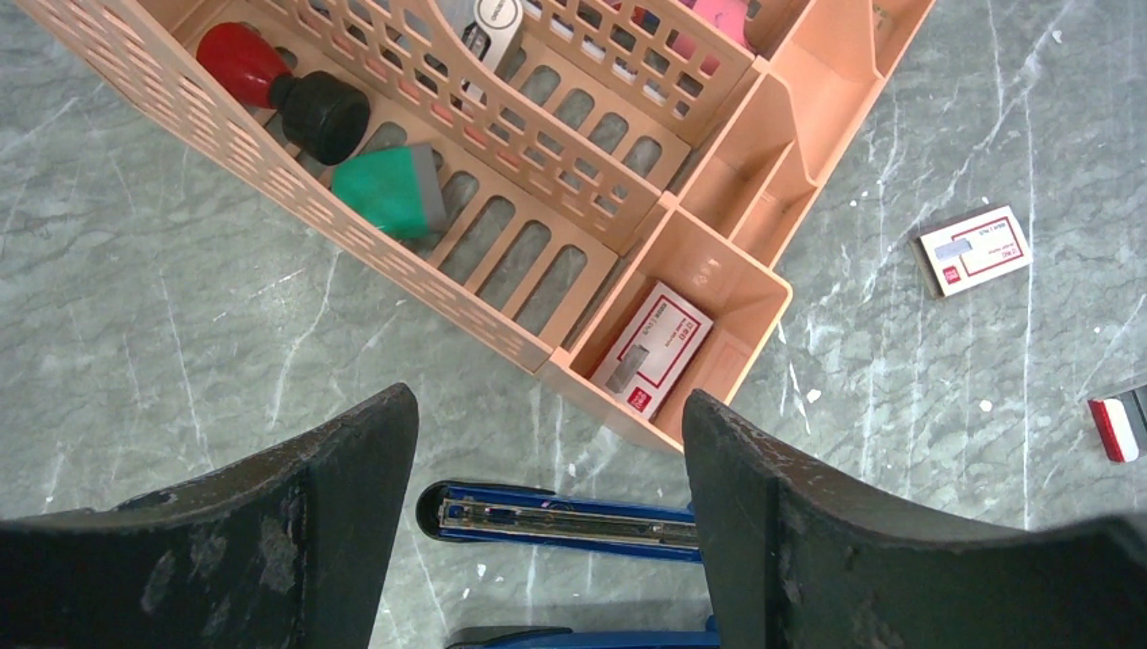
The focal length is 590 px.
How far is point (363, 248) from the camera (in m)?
0.27
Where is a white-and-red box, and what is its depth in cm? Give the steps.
Location: (655, 346)
Opposite edges: (624, 330), (682, 370)
Span in the image = sqrt((682 - 624)^2 + (370 - 330)^2) = 70 px
Real span: about 3.7 cm
Depth = focal length * real span / span in the image = 590 * 3.7 / 70 = 31.2 cm
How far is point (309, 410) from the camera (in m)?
0.29
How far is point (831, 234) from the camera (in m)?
0.35
